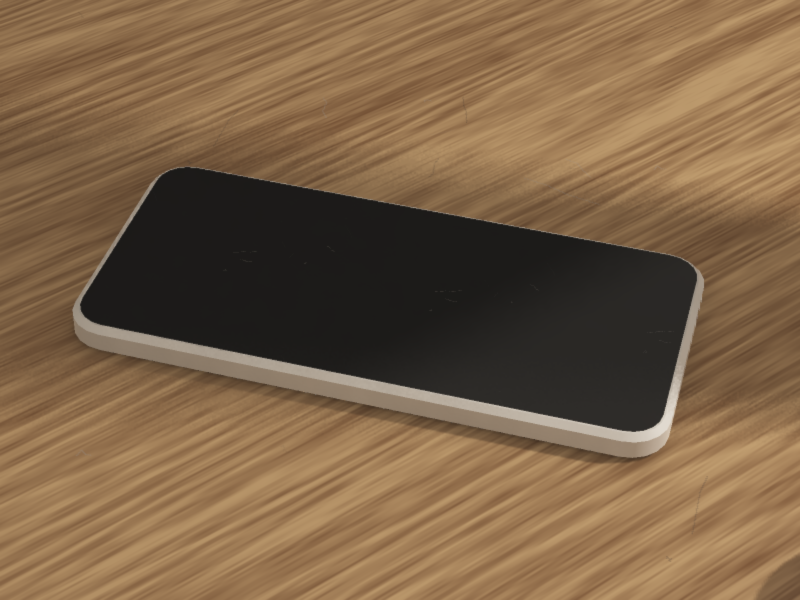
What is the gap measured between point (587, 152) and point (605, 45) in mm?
59

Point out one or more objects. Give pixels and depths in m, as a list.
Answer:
- phone (399,309): 0.485 m

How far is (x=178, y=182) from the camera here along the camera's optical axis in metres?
0.52

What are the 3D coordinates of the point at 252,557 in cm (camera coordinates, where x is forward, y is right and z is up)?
(43.0, -3.3, -5.8)

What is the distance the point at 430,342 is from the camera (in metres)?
0.48

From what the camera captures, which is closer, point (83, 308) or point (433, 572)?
point (433, 572)

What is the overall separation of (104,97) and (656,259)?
17.5cm

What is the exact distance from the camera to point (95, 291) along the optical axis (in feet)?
1.60

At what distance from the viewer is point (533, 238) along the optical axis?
50.9 centimetres

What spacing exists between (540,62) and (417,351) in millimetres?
150

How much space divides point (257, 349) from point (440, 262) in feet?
0.19

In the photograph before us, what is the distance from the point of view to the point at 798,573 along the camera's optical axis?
1.413 ft

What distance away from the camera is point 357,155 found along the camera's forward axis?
550 mm

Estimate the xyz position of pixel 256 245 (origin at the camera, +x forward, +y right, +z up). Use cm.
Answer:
(50.4, -3.8, 1.4)

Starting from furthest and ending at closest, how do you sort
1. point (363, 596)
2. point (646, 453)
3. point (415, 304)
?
point (415, 304) > point (646, 453) > point (363, 596)

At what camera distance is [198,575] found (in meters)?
0.43

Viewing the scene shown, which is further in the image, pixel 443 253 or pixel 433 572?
pixel 443 253

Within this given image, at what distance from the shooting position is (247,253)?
0.50 m
